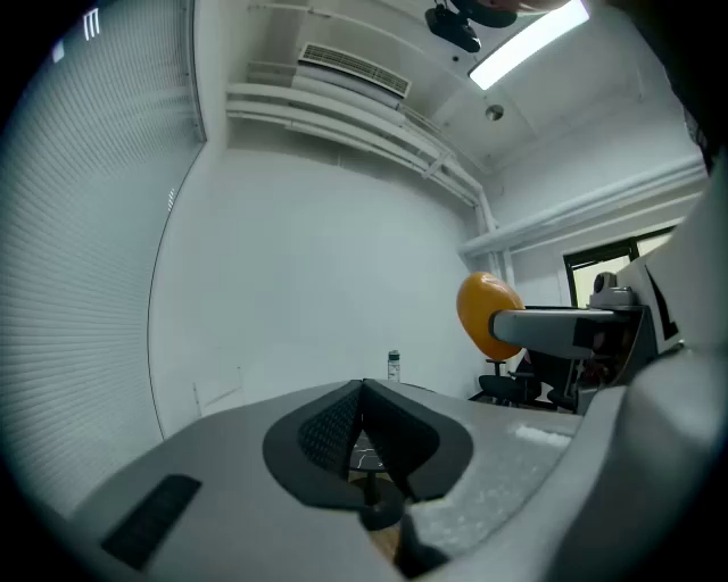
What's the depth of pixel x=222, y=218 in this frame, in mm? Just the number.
1000
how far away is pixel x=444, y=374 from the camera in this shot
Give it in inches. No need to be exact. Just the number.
66
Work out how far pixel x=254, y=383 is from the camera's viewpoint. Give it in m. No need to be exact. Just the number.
0.94
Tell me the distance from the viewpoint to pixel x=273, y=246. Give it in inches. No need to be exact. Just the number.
45
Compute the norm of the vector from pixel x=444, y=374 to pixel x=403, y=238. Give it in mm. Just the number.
1544
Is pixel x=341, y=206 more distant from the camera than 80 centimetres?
Yep.
